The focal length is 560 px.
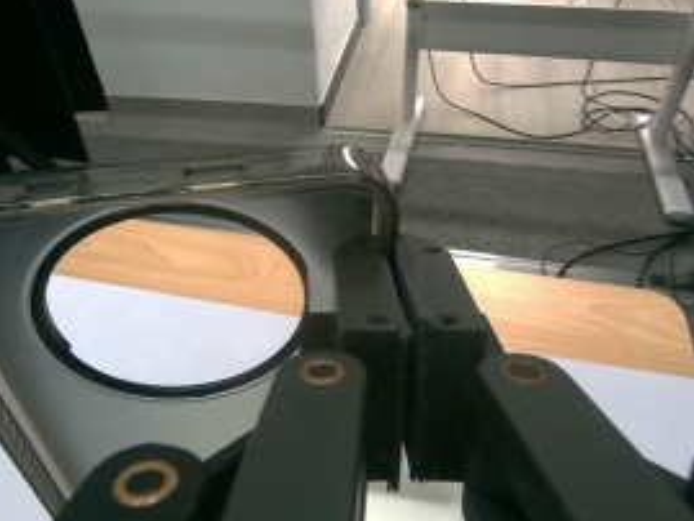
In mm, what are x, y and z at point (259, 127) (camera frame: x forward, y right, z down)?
(1925, -303, -459)

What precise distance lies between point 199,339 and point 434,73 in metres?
2.001

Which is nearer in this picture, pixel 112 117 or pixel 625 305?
pixel 625 305

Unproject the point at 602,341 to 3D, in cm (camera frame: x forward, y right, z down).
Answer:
(42.6, 19.2, 6.1)

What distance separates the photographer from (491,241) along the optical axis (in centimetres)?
149.9

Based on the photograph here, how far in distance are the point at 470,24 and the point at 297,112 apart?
0.623 m

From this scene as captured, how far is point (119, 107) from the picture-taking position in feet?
6.584

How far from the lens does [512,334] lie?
1.419 feet

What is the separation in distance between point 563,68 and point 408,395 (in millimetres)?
2430

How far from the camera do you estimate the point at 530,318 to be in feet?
1.457

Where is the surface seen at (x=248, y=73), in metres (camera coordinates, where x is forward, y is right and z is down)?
(1.848, -0.326, -0.622)

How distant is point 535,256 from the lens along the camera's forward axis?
145.5cm

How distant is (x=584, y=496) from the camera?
0.170 ft

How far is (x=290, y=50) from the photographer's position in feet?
5.793

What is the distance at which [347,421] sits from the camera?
0.062 metres

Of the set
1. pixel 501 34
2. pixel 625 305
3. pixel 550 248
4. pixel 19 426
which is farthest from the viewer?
pixel 501 34

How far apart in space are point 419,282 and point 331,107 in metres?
2.000

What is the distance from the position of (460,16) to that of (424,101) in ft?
1.418

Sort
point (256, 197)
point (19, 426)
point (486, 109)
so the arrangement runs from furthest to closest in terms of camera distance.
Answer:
point (486, 109), point (19, 426), point (256, 197)

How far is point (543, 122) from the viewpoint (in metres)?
1.925

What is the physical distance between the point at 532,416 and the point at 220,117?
6.688 ft

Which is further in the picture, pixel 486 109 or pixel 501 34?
pixel 486 109

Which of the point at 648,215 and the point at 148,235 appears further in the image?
the point at 648,215
